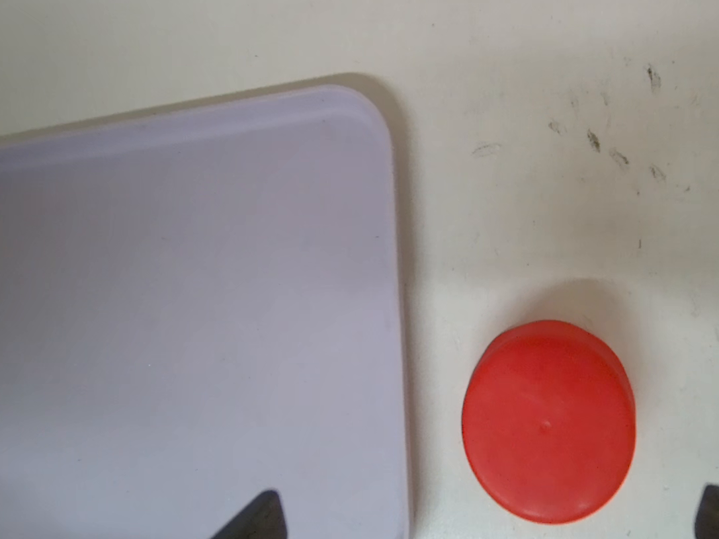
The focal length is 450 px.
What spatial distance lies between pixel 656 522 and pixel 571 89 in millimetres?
180

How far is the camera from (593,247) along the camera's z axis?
0.583 ft

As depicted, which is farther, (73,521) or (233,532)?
(73,521)

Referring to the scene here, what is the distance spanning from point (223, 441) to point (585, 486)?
0.17 meters

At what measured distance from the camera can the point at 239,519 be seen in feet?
0.31

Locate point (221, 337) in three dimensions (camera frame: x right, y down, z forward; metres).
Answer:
(-0.064, 0.031, 0.248)

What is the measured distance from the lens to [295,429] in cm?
22.6

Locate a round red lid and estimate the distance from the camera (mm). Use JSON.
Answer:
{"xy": [549, 423], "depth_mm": 152}

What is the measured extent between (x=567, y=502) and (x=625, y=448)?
0.091ft

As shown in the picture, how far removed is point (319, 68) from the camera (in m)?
0.25

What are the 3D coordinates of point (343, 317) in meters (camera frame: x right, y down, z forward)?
(-0.005, 0.021, 0.222)

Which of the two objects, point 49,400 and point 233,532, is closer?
point 233,532

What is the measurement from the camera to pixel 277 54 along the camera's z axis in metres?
0.26

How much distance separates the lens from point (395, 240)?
0.703ft

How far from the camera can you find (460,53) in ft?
0.71

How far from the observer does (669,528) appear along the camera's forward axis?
0.15 meters

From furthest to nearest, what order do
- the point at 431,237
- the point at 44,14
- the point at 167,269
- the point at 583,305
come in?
the point at 44,14, the point at 167,269, the point at 431,237, the point at 583,305

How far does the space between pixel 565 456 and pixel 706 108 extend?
0.499 feet
